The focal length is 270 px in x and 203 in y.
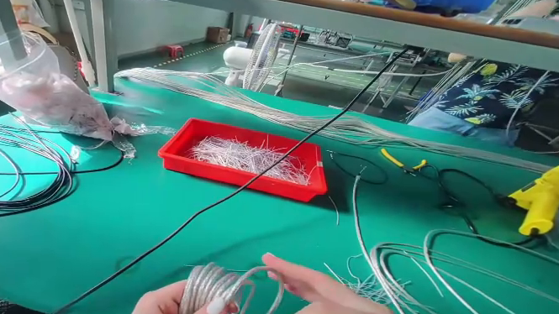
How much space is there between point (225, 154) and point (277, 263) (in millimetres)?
441

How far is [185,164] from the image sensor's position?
21.79 inches

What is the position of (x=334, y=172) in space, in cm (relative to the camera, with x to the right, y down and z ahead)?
(13.9, 5.8, 78.8)

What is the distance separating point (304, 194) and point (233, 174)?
157mm

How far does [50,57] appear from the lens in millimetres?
491

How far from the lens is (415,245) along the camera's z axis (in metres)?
0.61

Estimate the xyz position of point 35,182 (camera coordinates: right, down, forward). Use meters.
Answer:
(-0.450, 0.060, 0.409)

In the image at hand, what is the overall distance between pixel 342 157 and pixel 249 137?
30.8cm

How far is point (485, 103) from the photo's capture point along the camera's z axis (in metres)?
1.28

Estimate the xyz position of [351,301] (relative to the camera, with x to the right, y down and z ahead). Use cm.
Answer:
(5.0, 13.9, 20.8)

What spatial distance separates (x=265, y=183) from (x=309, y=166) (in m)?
0.22

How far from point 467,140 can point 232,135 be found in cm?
102.0

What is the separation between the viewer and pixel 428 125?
1.42 meters

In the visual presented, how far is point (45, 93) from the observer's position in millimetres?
495

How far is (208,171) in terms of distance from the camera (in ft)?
1.81

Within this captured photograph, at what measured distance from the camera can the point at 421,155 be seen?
41.48 inches

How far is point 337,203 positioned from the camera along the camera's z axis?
0.67 m
